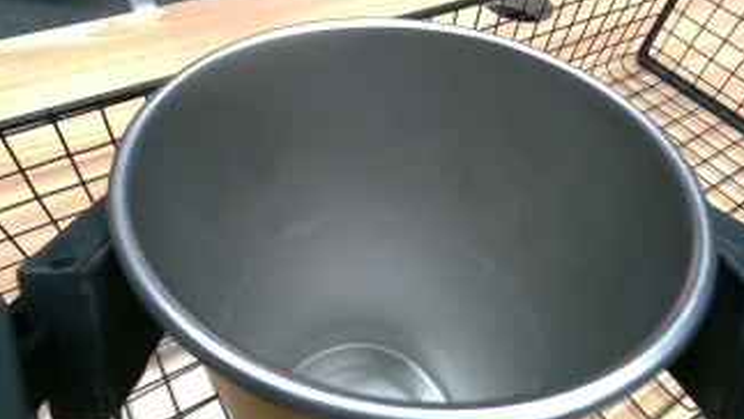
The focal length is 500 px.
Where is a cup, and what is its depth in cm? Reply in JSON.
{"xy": [404, 235], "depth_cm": 12.3}
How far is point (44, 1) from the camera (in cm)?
141.8
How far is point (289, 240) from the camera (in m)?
0.118
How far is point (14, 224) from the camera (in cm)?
19.6
